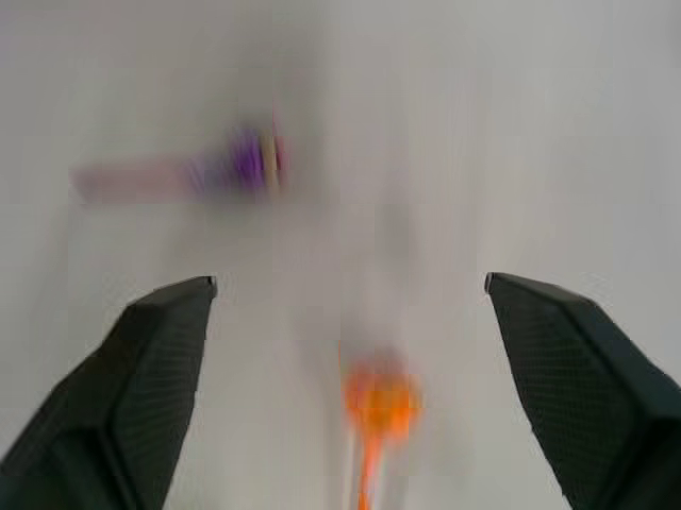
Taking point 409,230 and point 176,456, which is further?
point 409,230

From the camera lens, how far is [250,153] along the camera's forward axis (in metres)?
0.205

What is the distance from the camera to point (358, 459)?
0.518 ft

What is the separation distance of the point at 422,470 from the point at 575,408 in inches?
3.99

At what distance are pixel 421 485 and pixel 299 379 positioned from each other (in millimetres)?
59

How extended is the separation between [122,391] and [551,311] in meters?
0.072

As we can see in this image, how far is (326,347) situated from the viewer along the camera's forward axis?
171mm

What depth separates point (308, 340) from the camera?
171 millimetres

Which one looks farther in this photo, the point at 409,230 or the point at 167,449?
the point at 409,230

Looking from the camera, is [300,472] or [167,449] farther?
[300,472]

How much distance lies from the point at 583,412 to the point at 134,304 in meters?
0.078

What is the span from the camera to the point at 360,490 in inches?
6.09

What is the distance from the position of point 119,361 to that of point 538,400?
7.5 cm

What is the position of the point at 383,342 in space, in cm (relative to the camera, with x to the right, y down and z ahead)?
(2.0, 3.6, 17.2)

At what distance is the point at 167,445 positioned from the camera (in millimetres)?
73

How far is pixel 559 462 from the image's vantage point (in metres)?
0.074

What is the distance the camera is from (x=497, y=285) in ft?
0.326

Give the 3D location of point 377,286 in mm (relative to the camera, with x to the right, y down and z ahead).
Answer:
(18, 14, 183)

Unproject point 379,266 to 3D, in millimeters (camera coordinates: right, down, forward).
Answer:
(20, 5, 187)

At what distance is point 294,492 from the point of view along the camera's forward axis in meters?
0.152

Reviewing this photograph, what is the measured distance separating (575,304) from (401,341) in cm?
10.2
